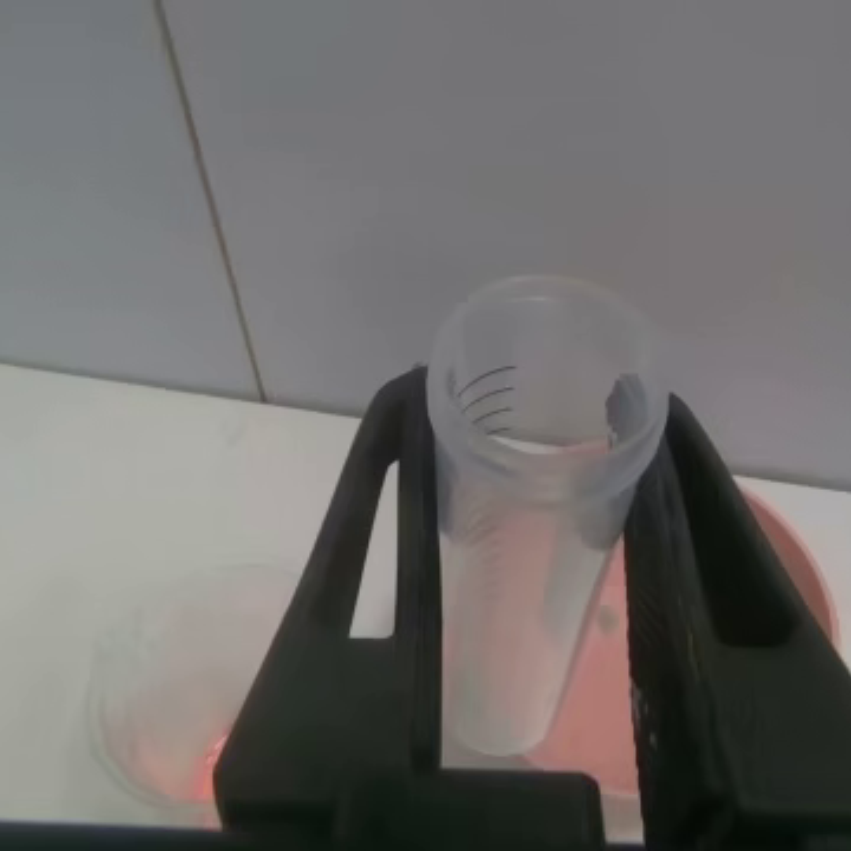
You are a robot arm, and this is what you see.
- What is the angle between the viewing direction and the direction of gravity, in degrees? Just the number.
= 44
